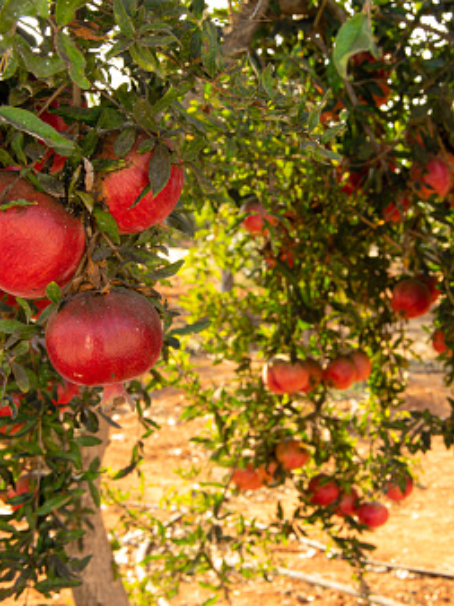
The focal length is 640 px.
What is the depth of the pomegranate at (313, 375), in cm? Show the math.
Edges: (310, 359), (310, 390)
Real size: about 11.8 cm
Size in the image = 390 - 359 = 31 px
Distance = focal length * real size / size in the image = 640 * 11.8 / 31 = 243.6 cm
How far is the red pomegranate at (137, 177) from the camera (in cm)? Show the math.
Edges: (140, 135), (140, 232)
Real size: about 9.8 cm
Size in the image = 232 - 135 = 97 px
Distance = focal length * real size / size in the image = 640 * 9.8 / 97 = 64.7 cm
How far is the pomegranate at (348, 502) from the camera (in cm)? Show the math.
Edges: (350, 488), (350, 516)
Real size: about 11.3 cm
Size in the image = 516 - 488 = 28 px
Distance = focal length * real size / size in the image = 640 * 11.3 / 28 = 258.3 cm
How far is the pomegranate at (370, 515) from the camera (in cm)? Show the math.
Edges: (356, 514), (389, 514)
Real size: about 13.3 cm
Size in the image = 389 - 356 = 33 px
Distance = focal length * real size / size in the image = 640 * 13.3 / 33 = 257.9 cm
